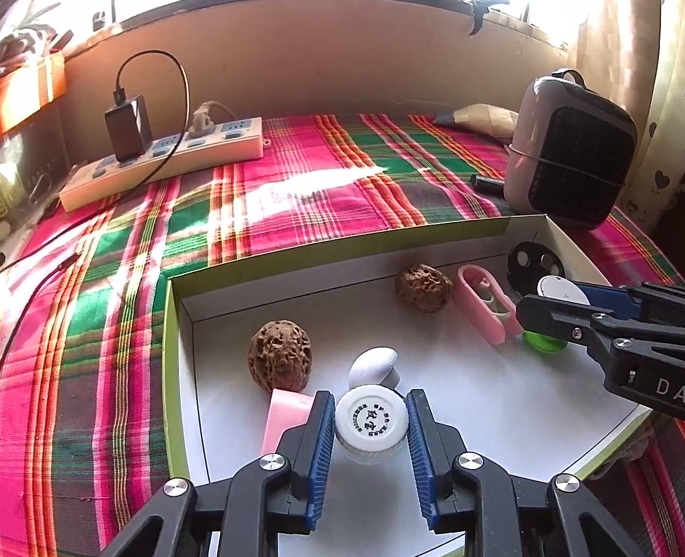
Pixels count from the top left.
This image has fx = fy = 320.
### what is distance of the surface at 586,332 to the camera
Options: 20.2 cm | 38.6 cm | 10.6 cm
10.6 cm

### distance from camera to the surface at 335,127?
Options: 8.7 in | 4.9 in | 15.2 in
15.2 in

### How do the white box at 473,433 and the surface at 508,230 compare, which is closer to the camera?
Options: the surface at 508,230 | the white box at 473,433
the white box at 473,433

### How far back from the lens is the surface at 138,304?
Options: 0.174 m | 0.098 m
0.174 m

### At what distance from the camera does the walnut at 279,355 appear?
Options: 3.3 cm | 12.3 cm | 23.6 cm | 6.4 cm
12.3 cm

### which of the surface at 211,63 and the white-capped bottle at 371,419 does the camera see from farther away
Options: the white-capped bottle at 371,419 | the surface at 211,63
the surface at 211,63

